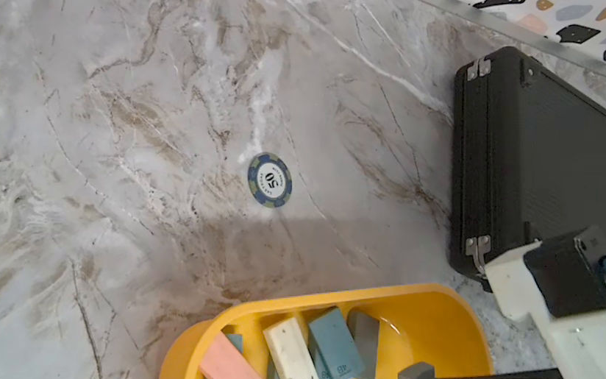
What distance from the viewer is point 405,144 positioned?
0.500 m

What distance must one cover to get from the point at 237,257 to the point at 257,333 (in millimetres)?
50

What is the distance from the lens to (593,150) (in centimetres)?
56.6

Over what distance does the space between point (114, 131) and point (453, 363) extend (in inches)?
11.62

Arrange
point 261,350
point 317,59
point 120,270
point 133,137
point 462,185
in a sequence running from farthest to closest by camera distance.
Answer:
1. point 462,185
2. point 317,59
3. point 261,350
4. point 133,137
5. point 120,270

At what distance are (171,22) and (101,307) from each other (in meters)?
0.204

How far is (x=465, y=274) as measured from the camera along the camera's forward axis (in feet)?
1.634

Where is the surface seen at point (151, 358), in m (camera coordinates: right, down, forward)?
(-0.097, 0.101, 0.305)

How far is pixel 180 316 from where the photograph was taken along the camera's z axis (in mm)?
324

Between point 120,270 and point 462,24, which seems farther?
point 462,24

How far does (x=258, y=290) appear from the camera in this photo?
0.367m

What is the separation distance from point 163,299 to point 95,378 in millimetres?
62

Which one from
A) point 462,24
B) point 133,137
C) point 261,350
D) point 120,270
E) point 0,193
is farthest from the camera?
point 462,24

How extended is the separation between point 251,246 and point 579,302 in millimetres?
190

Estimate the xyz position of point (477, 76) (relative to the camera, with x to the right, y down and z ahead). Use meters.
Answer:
(0.160, -0.104, 0.537)

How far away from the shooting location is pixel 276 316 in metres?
0.361

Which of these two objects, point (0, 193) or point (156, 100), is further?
point (156, 100)

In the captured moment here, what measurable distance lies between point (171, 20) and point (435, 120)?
0.287m

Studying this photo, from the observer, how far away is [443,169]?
0.526 metres

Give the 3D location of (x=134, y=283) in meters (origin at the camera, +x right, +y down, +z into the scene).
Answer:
(-0.110, 0.058, 0.307)

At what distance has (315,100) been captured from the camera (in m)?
0.440

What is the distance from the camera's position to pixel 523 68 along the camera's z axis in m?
0.520
